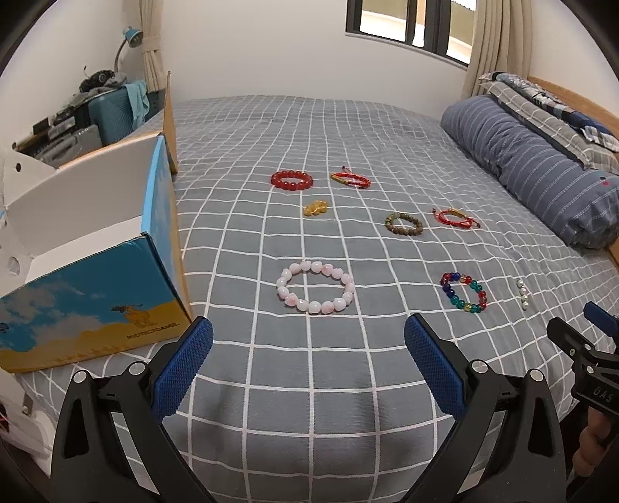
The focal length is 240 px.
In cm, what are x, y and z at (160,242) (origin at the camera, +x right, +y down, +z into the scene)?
(-10.3, -0.9, 14.4)

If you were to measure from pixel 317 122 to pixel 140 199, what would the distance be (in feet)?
2.410

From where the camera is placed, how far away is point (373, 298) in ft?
0.762

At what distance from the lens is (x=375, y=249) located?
28.3 cm

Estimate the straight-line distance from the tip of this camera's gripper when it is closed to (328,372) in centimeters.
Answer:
7.5

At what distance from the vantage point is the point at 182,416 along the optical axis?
0.135m

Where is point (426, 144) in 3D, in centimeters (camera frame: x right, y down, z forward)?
(46.5, -42.8, 77.9)

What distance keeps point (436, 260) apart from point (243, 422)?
0.281 metres

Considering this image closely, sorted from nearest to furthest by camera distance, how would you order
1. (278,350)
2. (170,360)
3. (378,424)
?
(170,360) < (378,424) < (278,350)

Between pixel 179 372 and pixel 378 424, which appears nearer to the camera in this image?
pixel 179 372

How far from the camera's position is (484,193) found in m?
0.498

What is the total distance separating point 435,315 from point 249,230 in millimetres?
242

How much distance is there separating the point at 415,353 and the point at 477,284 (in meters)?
0.236

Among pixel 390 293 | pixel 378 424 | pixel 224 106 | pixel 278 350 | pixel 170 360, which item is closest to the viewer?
pixel 170 360

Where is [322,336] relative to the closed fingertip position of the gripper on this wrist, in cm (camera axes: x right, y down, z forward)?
(1.3, 3.7, 6.9)

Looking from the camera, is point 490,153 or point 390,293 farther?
point 490,153

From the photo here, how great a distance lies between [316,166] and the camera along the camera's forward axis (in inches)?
19.13

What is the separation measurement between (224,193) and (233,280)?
189 mm

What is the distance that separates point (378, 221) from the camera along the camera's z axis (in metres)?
0.330

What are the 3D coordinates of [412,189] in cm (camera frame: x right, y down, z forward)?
(21.3, -13.1, 43.8)

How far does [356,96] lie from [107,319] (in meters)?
1.292

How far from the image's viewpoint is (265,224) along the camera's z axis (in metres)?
0.310

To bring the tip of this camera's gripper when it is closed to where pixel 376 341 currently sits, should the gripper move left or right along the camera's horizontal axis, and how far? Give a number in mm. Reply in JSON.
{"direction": "right", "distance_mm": 61}

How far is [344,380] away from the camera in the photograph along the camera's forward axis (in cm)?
16.8

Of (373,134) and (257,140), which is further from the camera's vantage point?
(373,134)

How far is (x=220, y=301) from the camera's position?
0.218m

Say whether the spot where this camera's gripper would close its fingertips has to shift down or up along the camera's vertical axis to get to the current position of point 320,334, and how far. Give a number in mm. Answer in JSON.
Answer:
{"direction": "down", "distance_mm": 36}
